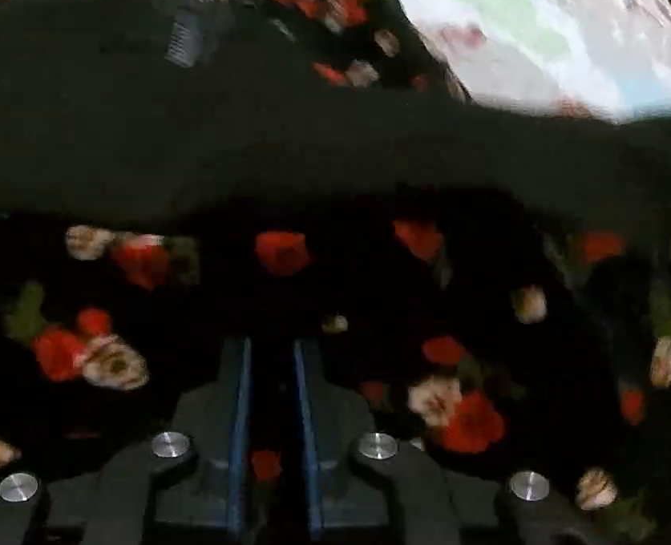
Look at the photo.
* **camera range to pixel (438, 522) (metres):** 0.06
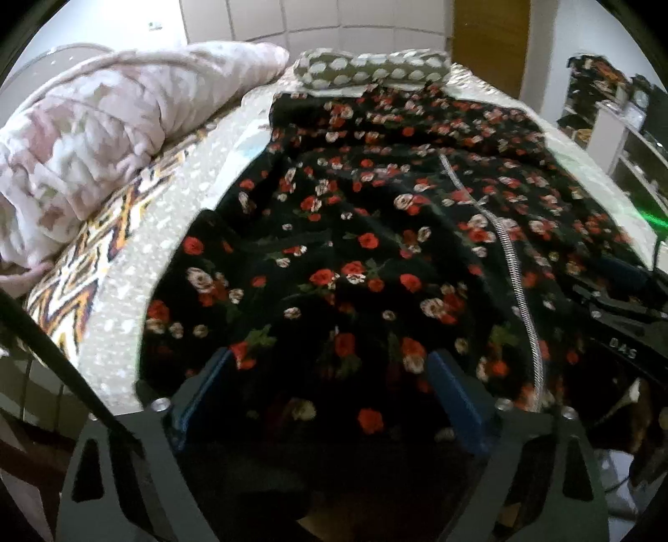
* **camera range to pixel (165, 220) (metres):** 0.25
